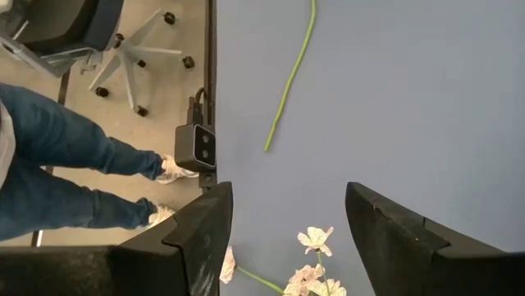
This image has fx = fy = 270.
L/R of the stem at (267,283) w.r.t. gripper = Left
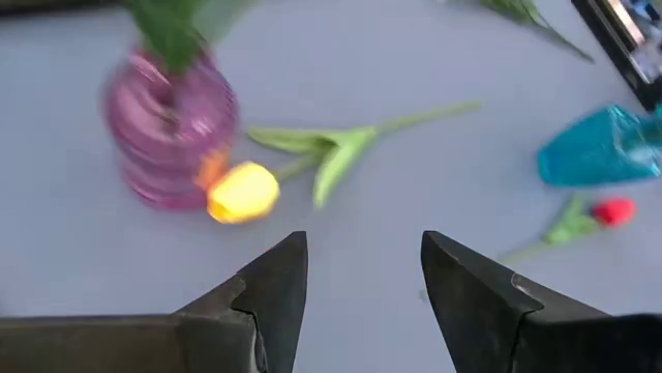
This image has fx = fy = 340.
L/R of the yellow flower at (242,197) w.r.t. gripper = Left
